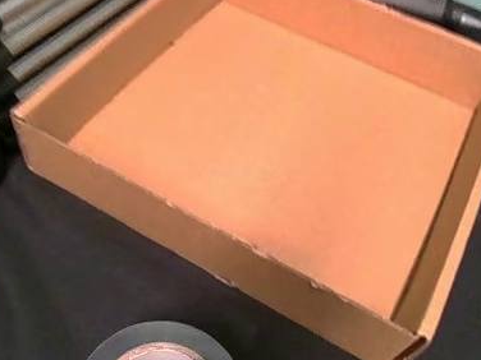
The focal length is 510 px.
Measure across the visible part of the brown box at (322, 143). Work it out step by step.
Physical size ≈ 20.0 cm
Edges: (118, 27), (471, 228)
Size in pixels = √((471 - 118)² + (228 - 27)²) = 406 px
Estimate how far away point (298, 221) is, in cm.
25.5
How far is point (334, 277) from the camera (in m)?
0.239
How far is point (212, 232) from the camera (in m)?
0.208
